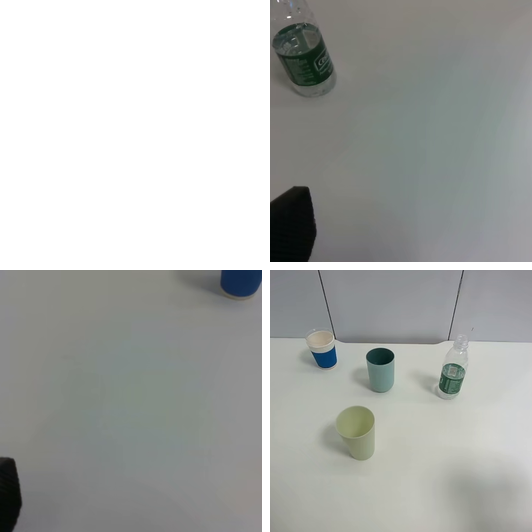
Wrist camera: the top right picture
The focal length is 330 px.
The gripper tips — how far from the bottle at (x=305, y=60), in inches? 13.3 inches
